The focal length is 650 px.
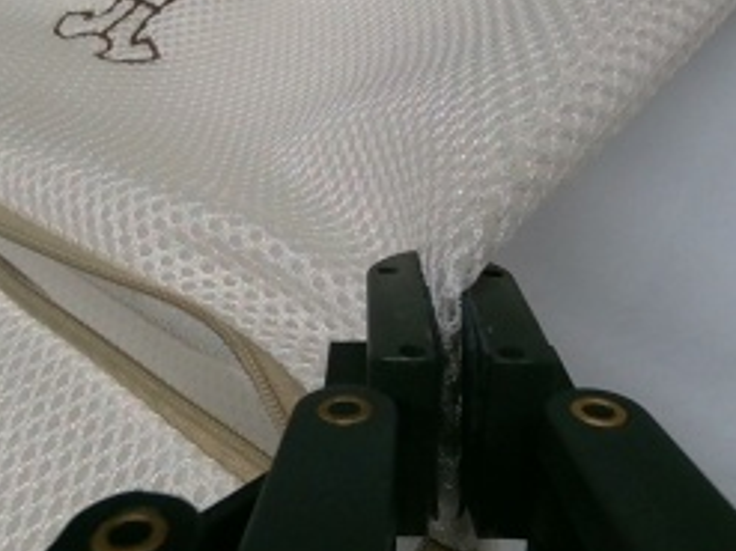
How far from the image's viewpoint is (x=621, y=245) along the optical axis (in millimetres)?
168

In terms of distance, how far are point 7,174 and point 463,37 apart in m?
0.123

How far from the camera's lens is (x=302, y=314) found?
0.369 feet

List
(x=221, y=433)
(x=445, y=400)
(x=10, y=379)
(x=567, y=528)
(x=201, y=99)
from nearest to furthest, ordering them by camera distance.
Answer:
(x=567, y=528)
(x=445, y=400)
(x=221, y=433)
(x=10, y=379)
(x=201, y=99)

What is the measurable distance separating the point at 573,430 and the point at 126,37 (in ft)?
0.659

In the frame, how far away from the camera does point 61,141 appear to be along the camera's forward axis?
0.170 m

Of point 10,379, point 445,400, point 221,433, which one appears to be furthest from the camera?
point 10,379

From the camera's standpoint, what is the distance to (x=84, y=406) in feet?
0.414

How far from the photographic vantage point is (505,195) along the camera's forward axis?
0.108 meters

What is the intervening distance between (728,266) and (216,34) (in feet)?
0.547

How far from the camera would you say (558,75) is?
13.5 centimetres

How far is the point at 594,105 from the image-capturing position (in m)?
0.121

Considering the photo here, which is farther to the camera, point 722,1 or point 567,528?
point 722,1

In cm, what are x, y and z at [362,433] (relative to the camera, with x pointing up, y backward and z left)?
(-1.6, -6.6, 0.1)

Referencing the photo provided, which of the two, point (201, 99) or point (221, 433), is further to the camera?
point (201, 99)

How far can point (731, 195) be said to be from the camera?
17.0 cm

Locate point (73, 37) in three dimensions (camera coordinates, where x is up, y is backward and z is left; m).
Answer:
(0.078, -0.215, 0.097)

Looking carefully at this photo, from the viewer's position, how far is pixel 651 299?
0.160 metres

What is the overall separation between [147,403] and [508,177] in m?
0.078

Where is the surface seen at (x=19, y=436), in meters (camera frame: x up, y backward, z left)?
(-0.031, -0.124, 0.067)

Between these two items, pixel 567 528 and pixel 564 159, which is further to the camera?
pixel 564 159

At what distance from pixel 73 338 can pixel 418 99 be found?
97 millimetres
